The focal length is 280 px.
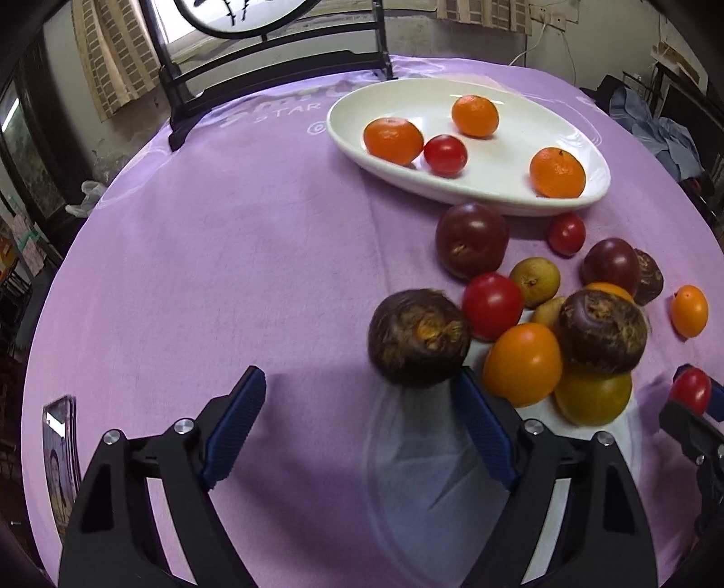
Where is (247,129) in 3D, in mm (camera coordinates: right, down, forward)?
(-136, -208, 278)

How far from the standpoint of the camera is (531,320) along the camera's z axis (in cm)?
11.6

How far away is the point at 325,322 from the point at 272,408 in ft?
0.167

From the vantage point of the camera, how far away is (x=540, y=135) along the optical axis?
8.37 inches

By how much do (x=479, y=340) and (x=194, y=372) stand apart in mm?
151

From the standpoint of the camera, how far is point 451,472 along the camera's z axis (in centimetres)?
9.6

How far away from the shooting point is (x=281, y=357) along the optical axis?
13.3 centimetres

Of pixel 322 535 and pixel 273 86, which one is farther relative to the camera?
pixel 273 86

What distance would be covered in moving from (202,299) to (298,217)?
0.275 feet

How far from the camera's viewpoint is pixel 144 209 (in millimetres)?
226

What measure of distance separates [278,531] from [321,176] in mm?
232

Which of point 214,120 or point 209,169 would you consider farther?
point 214,120

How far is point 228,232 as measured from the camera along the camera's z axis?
0.605ft

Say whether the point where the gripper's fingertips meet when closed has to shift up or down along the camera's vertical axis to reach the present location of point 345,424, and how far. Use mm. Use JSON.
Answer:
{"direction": "down", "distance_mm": 21}

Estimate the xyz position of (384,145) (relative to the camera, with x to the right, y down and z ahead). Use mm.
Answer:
(19, -105, 171)

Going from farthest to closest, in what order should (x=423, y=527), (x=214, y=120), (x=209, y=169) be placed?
(x=214, y=120) → (x=209, y=169) → (x=423, y=527)

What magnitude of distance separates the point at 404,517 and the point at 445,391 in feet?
0.196

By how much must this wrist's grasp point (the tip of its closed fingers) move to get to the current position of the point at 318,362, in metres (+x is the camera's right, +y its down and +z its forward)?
(-0.019, -0.004, -0.001)

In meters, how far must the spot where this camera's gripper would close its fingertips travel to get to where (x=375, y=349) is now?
0.026

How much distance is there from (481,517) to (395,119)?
0.789 feet

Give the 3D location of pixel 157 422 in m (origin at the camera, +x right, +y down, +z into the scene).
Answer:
(-0.115, 0.072, 0.117)

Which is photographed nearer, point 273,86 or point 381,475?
point 381,475

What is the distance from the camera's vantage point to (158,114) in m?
0.741

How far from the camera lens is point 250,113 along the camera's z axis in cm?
31.3

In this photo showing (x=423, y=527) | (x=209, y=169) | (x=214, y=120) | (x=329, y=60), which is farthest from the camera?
(x=214, y=120)

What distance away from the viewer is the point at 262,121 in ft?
0.924

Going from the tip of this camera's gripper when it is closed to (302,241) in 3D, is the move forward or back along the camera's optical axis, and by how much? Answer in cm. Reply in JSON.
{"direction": "forward", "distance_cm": 3.9}
